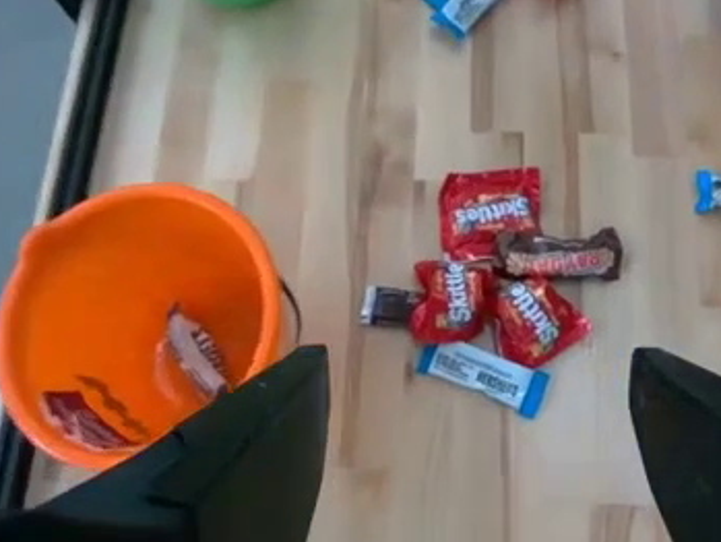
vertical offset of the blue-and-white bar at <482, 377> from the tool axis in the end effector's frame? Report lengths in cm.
down: 18.7 cm

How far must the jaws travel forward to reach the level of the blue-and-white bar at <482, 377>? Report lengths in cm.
approx. 32.4 cm

